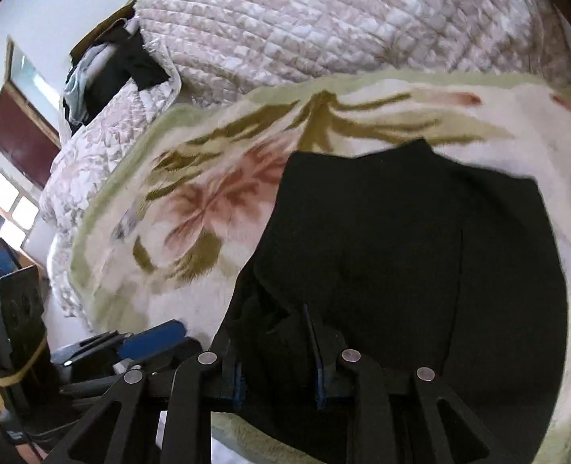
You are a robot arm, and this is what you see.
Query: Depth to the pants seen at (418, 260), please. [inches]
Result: About 4.6 inches
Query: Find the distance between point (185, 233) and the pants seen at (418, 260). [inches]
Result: About 9.7 inches
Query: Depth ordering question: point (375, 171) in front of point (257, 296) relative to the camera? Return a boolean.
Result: False
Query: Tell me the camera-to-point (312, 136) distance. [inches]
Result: About 11.1 inches
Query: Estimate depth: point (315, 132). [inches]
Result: About 11.2 inches
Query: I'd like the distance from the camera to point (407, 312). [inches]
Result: About 4.1 inches
